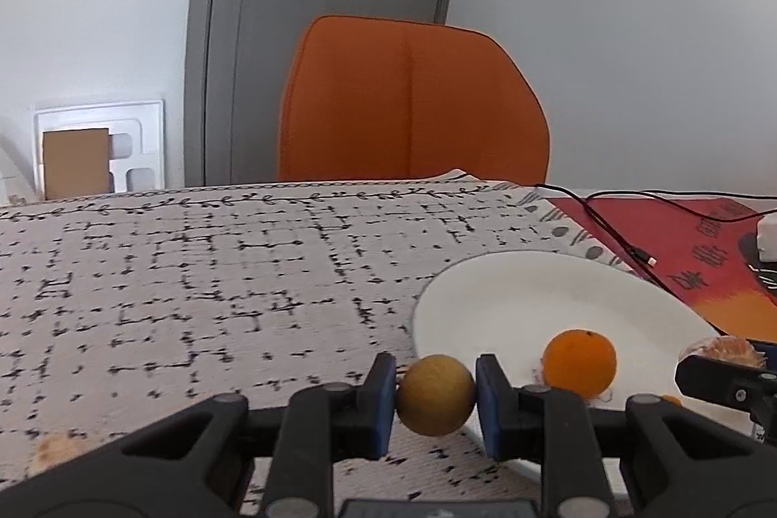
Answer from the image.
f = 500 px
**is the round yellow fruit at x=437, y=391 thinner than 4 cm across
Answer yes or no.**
yes

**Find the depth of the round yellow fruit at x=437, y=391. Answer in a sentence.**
The round yellow fruit at x=437, y=391 is at a depth of 13.2 cm.

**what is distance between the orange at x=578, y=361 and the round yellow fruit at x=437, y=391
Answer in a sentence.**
The 3D distance between the orange at x=578, y=361 and the round yellow fruit at x=437, y=391 comes to 15.1 cm.

